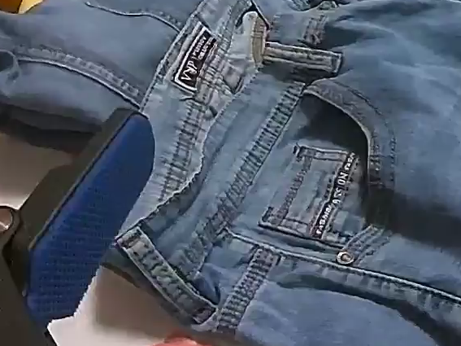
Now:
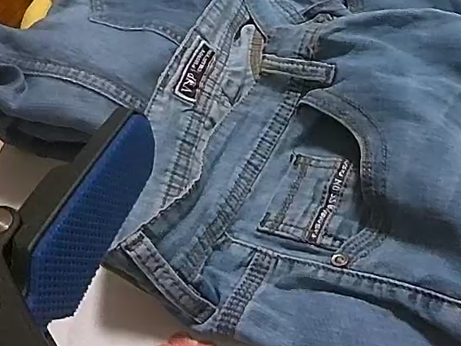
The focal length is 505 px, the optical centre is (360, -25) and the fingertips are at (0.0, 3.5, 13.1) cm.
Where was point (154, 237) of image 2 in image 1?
[152, 232]
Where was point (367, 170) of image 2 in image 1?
[374, 164]
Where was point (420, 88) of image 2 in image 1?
[428, 78]
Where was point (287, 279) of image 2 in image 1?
[290, 277]
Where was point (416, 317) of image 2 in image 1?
[425, 318]
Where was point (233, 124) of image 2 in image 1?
[234, 113]
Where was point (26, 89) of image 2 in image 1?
[19, 76]
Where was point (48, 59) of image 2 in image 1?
[43, 44]
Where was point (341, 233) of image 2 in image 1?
[347, 229]
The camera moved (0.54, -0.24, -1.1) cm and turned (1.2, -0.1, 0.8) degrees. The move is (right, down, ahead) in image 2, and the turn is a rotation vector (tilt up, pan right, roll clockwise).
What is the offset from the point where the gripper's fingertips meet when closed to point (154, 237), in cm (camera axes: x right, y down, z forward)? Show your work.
Match in image 1: (152, 232)
Lens distortion: too large to triangulate
Estimated depth ≈ 22.0 cm
Right of the camera ≈ -10.7 cm
Down from the camera ≈ 13.5 cm
From the fingertips = (right, down, depth) − fingertips = (-10.7, 13.5, 22.0) − (0.0, 3.5, 13.1) = (-10.7, 10.0, 8.9) cm
Would the fingertips close on that exact spot? no
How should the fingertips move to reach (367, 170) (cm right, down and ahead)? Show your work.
Match in image 1: (374, 164)
Lens distortion: too large to triangulate
Estimated depth ≈ 25.5 cm
Right of the camera ≈ 0.4 cm
Down from the camera ≈ 10.4 cm
From the fingertips = (right, down, depth) − fingertips = (0.4, 10.4, 25.5) − (0.0, 3.5, 13.1) = (0.4, 6.9, 12.4) cm
Would the fingertips close on that exact spot? no
